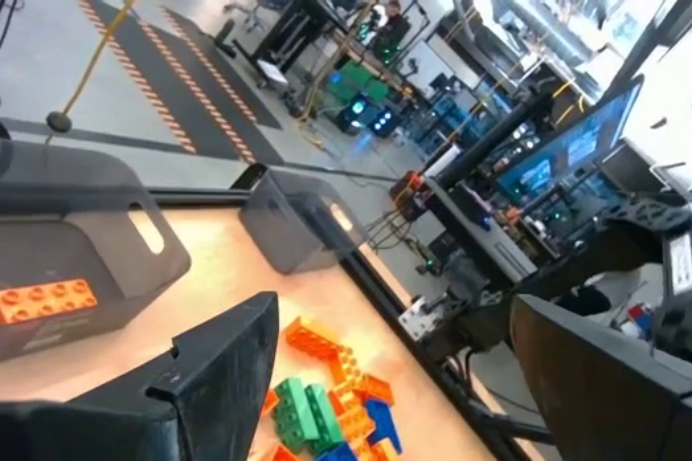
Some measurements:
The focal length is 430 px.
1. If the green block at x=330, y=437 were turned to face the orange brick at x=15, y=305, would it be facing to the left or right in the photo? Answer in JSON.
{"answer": "left"}
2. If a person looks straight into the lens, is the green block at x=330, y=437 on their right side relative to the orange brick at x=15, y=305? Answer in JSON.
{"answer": "no"}
